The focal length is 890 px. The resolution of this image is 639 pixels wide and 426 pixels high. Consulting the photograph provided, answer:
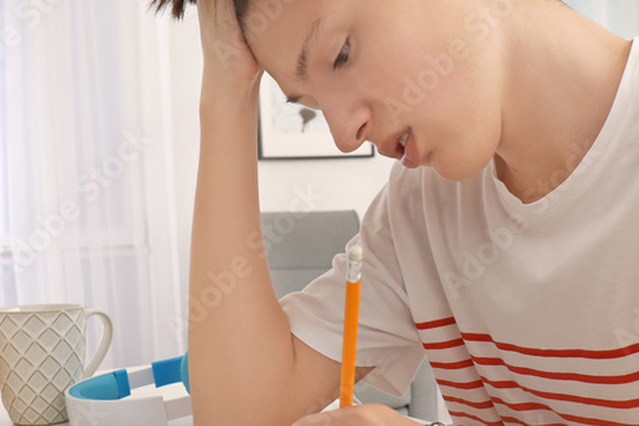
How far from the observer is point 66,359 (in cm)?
119

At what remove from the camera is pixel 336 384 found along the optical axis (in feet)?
3.63

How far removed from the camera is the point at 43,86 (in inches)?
122

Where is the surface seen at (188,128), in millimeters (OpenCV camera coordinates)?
(-488, -312, 3384)

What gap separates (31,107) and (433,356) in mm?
2355

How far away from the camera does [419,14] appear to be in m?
0.84

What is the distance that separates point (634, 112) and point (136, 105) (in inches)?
102

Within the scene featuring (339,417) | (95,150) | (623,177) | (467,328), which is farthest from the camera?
(95,150)

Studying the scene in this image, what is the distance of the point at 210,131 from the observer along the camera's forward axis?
1.09 meters

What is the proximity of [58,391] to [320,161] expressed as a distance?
8.49 ft

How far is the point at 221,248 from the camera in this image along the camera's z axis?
1.06 meters

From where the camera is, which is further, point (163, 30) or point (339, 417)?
point (163, 30)

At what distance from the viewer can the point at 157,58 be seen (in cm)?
331

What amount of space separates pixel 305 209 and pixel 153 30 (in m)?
0.94

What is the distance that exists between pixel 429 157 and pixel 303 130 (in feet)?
9.10

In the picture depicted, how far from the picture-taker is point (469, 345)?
101 centimetres

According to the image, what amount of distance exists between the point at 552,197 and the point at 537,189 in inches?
3.0

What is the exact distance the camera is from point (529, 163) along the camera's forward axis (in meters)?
0.94

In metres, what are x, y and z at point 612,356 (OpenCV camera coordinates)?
(0.29, 0.14, 0.87)

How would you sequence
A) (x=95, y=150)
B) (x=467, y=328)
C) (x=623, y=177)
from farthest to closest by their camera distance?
(x=95, y=150)
(x=467, y=328)
(x=623, y=177)

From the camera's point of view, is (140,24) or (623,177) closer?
(623,177)

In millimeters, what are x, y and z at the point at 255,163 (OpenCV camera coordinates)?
(-78, -60, 1109)

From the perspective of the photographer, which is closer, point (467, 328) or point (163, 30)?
point (467, 328)
